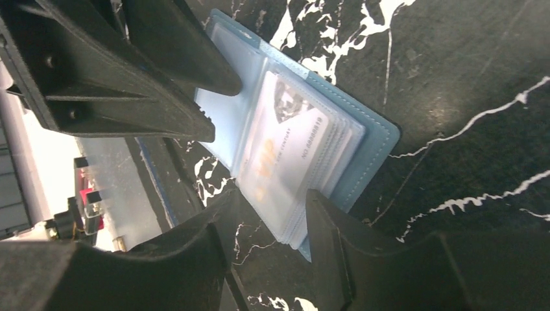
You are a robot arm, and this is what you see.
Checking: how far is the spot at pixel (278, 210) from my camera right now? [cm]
17.5
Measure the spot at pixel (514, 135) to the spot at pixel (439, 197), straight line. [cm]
3.5
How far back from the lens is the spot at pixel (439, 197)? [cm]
11.7
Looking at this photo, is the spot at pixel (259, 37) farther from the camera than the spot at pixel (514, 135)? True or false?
True.
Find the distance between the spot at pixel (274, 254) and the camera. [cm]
21.2
